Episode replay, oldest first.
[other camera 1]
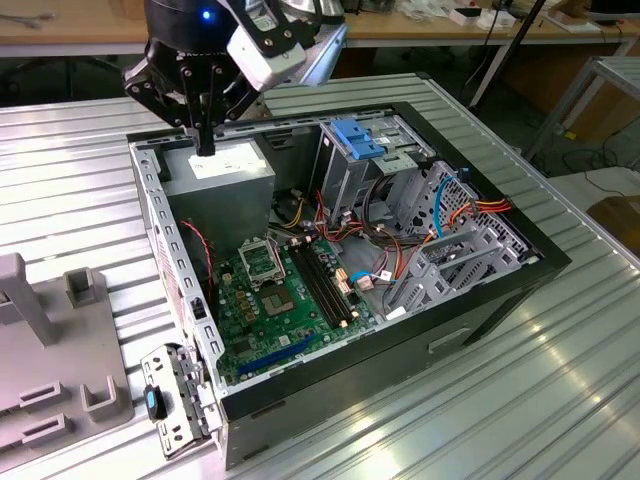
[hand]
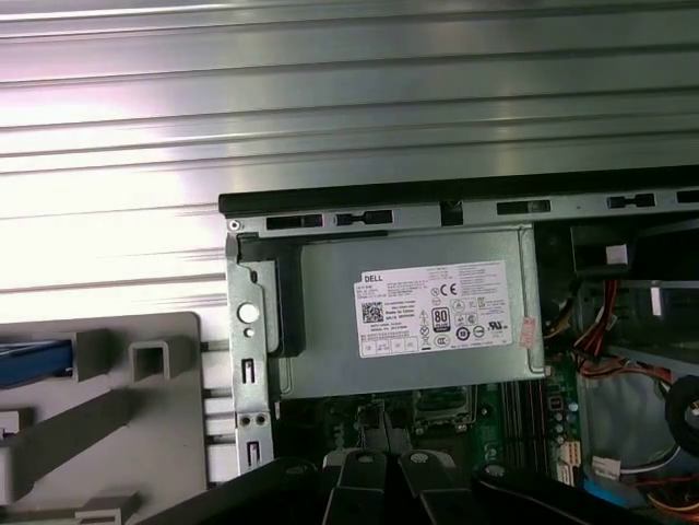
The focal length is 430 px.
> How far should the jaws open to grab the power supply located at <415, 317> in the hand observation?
7.8 cm
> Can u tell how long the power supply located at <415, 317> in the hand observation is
11.8 cm
